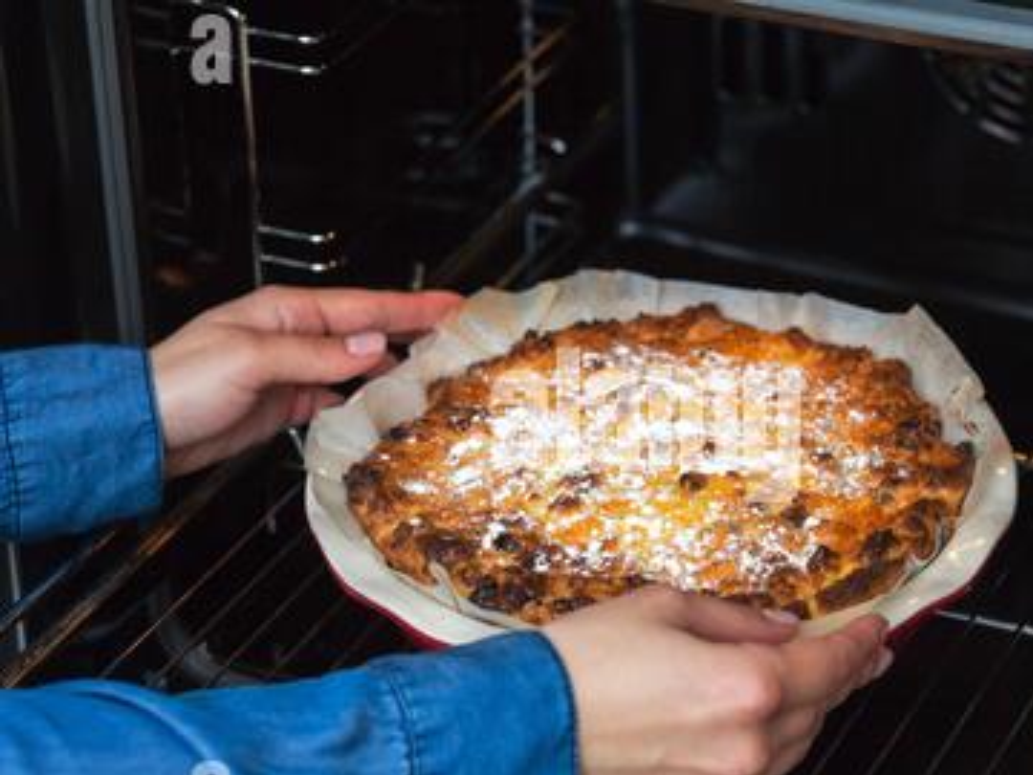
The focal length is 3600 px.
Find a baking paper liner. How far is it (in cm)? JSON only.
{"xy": [632, 302], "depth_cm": 162.3}
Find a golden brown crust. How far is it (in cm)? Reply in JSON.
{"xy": [681, 489], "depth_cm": 148.6}
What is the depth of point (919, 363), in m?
1.571
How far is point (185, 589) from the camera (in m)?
1.605
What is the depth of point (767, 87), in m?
1.803
